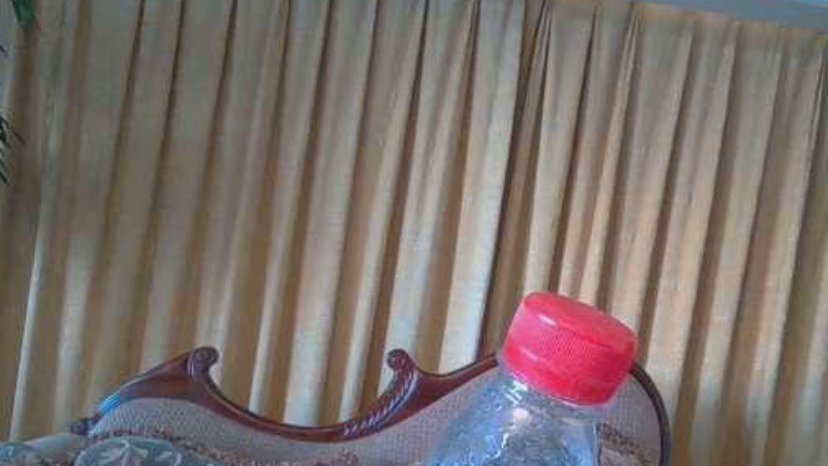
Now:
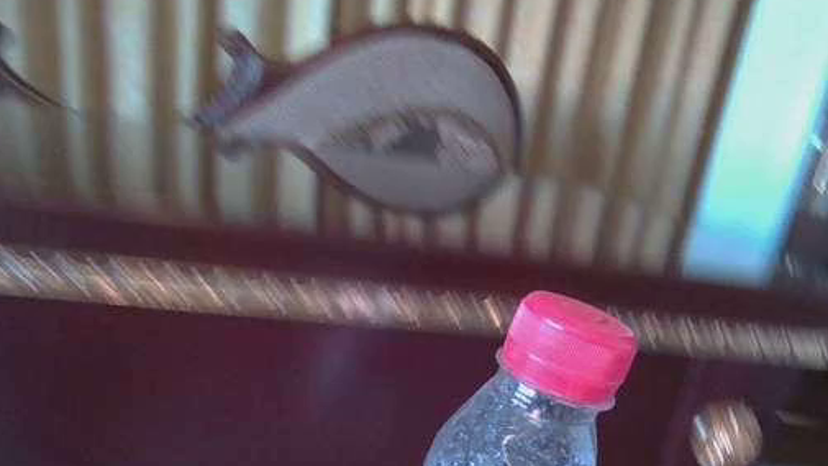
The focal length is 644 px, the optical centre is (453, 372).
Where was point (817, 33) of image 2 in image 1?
out of view
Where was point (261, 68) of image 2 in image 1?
[418, 378]
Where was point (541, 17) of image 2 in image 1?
[678, 319]
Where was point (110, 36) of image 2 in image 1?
[293, 343]
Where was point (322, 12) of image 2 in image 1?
[473, 322]
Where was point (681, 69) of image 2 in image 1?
[826, 362]
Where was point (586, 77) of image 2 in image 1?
[726, 371]
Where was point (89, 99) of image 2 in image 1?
[266, 394]
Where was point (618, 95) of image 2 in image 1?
[762, 387]
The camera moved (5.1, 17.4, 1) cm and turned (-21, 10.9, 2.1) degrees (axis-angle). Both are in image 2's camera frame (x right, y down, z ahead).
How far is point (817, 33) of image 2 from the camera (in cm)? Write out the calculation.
Same point in image 1: out of view, so can't triangulate
Depth by eye ≈ 171.2 cm
